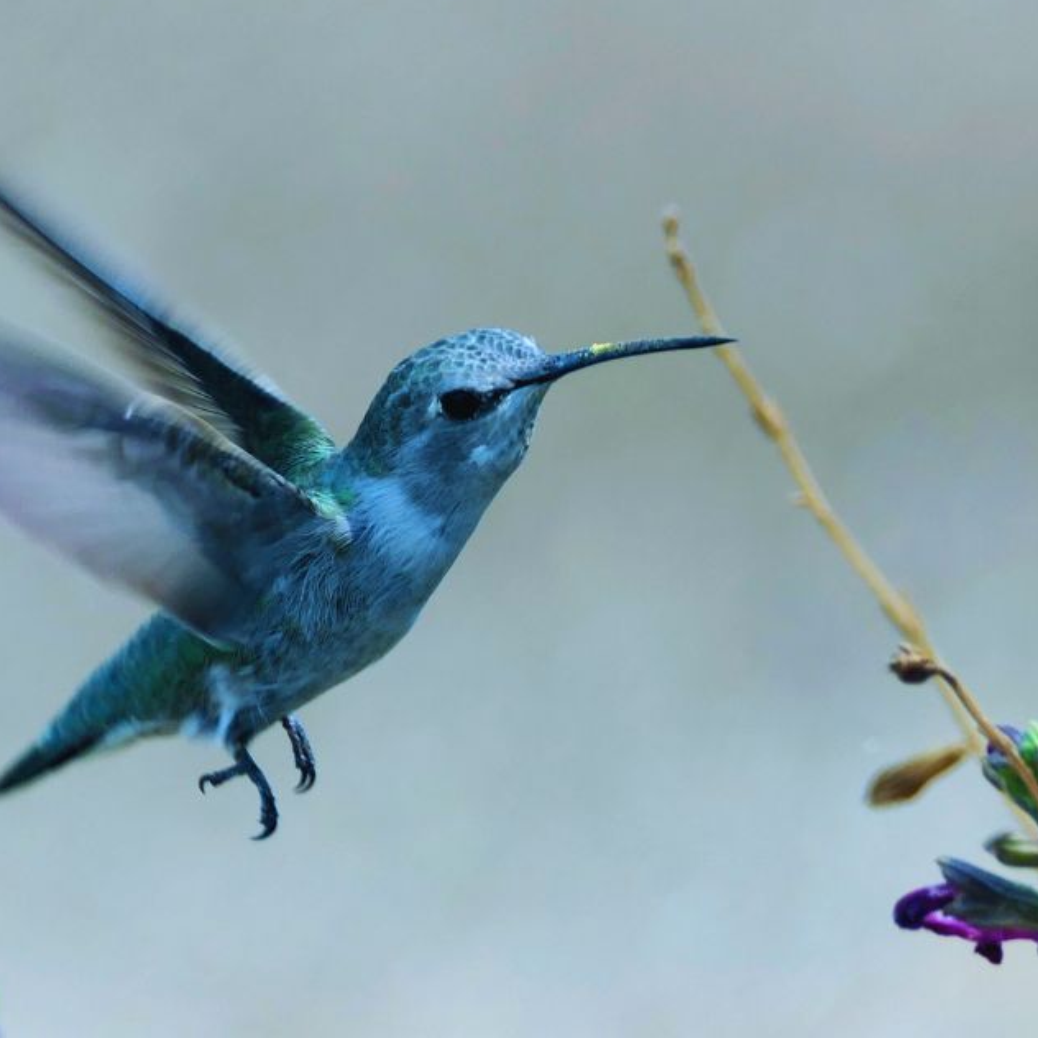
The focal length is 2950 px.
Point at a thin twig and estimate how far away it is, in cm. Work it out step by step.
Location: (805, 473)
Opposite edges: (661, 220), (979, 753)
Apparent size = sqrt((979 - 661)**2 + (753 - 220)**2) = 621 px
Actual size ~ 6.3 cm
Distance from the camera = focal length * actual size / apparent size = 2950 * 6.3 / 621 = 29.9 cm
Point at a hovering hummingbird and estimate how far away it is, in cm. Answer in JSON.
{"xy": [204, 488], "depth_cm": 32.6}
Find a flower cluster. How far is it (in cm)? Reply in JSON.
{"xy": [1010, 899], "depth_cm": 28.9}
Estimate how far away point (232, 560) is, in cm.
33.4
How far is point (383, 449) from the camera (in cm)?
33.1
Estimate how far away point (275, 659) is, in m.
0.336
